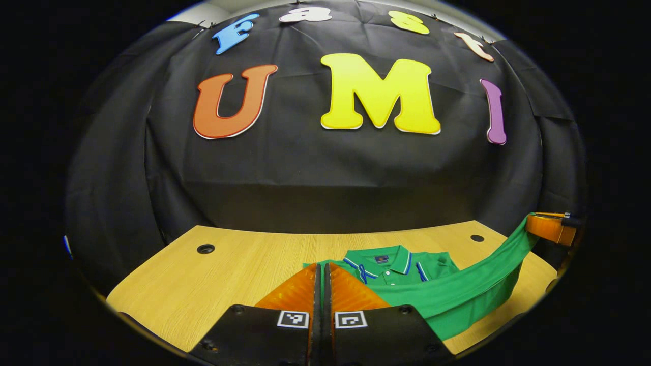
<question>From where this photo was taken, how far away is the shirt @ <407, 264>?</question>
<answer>approximately 11.5 inches</answer>
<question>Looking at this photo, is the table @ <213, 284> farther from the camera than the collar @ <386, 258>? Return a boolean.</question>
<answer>false</answer>
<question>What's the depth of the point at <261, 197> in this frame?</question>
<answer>approximately 17.2 inches</answer>
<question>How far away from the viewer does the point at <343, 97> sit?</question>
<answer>approximately 14.5 inches</answer>
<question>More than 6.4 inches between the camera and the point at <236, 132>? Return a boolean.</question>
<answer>true</answer>
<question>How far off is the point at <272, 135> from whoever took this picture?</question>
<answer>approximately 15.4 inches</answer>
